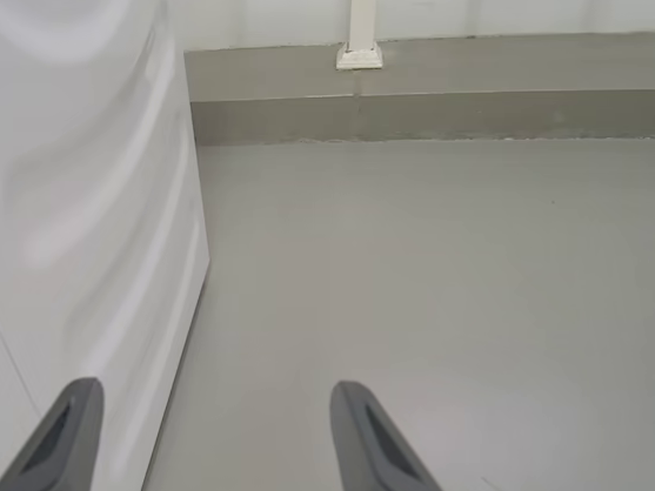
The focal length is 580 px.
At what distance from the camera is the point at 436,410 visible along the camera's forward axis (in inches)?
19.04

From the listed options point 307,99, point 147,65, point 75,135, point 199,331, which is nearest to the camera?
point 75,135

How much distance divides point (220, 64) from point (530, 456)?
69.8 centimetres

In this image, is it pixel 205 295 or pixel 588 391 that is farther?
pixel 205 295

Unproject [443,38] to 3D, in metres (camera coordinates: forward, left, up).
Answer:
(0.970, -0.171, 0.314)

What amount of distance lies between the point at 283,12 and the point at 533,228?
48.6 cm

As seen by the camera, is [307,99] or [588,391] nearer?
[588,391]

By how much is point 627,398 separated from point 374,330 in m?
0.202

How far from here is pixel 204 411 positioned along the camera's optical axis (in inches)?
18.65

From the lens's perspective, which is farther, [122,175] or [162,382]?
[162,382]

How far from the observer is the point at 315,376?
0.510m

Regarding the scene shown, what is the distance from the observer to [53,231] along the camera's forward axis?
0.870ft

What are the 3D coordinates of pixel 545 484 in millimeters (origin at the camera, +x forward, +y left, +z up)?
(431, -152, -171)

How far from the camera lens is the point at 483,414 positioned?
48.2 centimetres

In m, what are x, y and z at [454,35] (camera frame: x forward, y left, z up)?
(0.970, -0.187, 0.316)

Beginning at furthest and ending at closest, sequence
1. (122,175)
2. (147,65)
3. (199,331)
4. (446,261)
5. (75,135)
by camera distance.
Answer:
1. (446,261)
2. (199,331)
3. (147,65)
4. (122,175)
5. (75,135)

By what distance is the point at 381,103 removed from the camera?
2.672ft

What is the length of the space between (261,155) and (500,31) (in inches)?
16.80

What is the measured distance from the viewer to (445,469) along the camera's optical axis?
0.438 metres

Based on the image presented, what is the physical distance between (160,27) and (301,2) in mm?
503

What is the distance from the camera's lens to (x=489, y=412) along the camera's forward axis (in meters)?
0.484

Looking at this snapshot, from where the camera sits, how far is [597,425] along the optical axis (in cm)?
47.6

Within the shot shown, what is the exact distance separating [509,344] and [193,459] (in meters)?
0.295
